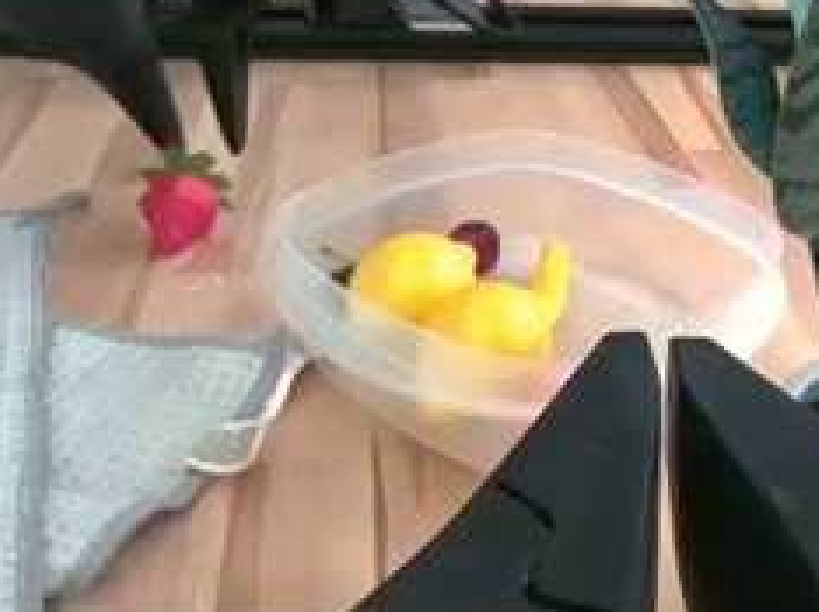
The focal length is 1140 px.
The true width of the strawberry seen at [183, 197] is 4cm.
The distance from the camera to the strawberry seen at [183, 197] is 49cm.
